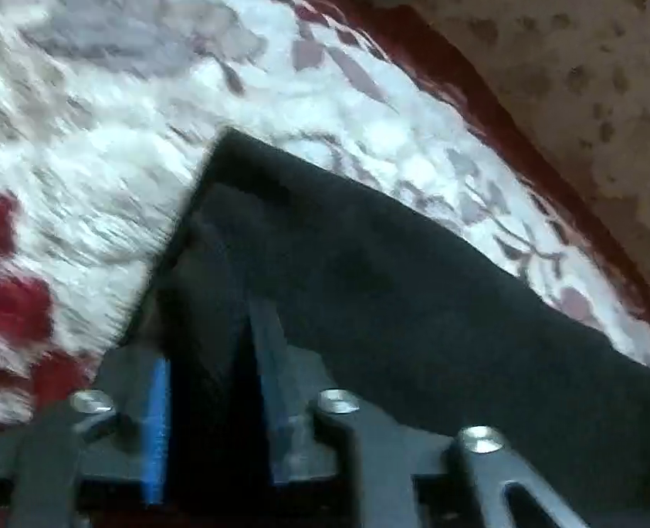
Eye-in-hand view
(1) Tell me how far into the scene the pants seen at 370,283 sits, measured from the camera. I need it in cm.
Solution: Approx. 16.6cm.
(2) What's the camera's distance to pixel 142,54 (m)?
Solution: Approx. 0.192m.
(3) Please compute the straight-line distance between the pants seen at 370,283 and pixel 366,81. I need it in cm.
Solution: Approx. 17.8cm.
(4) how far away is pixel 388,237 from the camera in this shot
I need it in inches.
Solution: Approx. 7.0in.
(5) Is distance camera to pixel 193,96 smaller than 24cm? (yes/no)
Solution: Yes.
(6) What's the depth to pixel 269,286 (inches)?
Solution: Approx. 5.9in.
